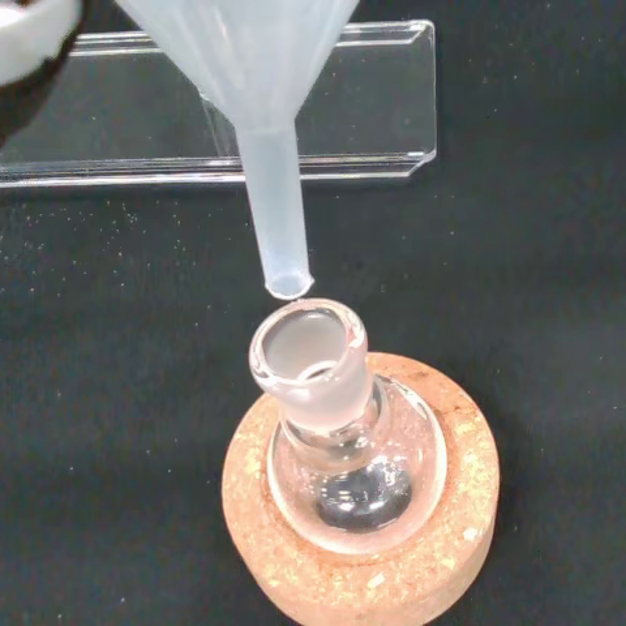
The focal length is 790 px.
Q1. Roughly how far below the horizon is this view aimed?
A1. 52 deg

